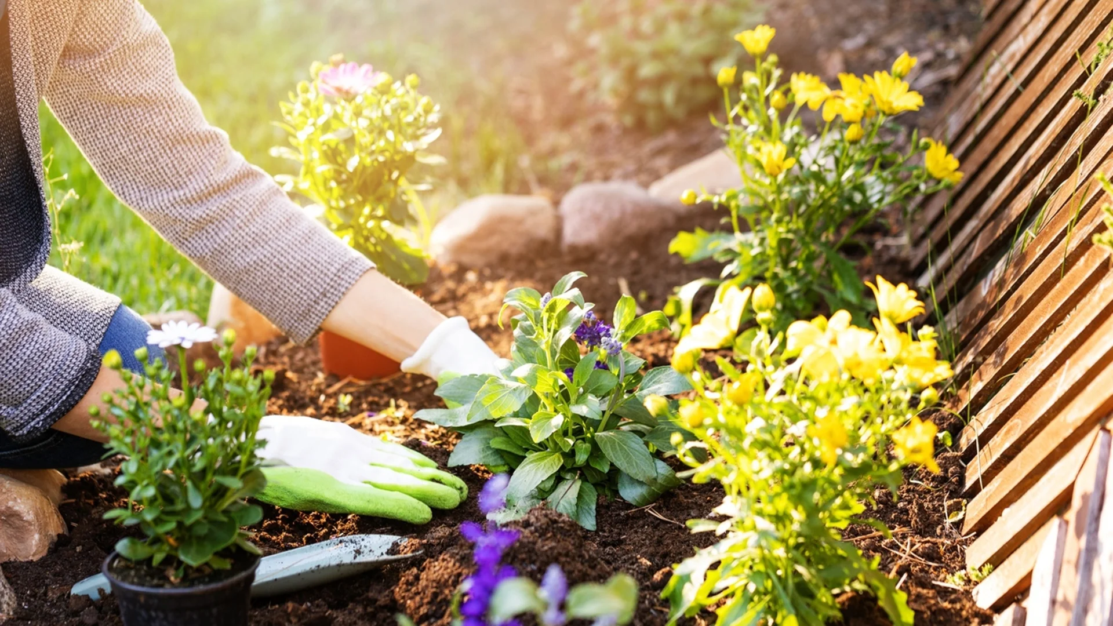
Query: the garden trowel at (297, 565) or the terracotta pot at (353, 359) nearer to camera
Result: the garden trowel
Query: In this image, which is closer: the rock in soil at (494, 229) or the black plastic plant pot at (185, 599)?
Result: The black plastic plant pot sits closer.
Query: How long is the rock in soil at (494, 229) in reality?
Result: Around 0.6 feet long.
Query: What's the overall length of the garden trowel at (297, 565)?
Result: I'd say 1.0 feet.
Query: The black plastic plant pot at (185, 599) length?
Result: It's 0.4 feet long.
